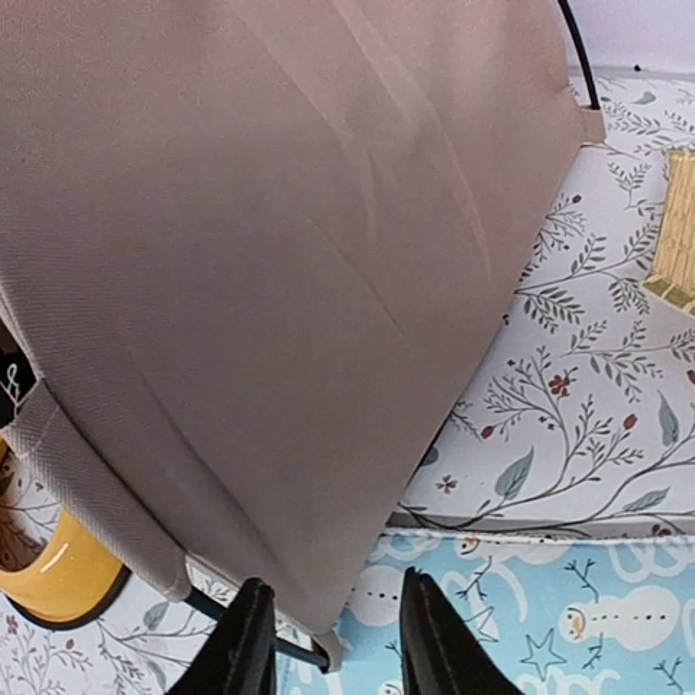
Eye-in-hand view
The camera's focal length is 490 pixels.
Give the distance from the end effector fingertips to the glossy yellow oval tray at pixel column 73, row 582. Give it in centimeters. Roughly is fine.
Roughly 29 cm.
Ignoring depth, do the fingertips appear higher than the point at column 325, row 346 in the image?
No.
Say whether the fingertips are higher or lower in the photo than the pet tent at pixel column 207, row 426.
Lower.
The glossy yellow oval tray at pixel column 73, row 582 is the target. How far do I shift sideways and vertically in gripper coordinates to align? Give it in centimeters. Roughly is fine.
Left 18 cm, then down 19 cm.
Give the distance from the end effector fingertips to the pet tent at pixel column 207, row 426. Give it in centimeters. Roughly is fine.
Roughly 7 cm.
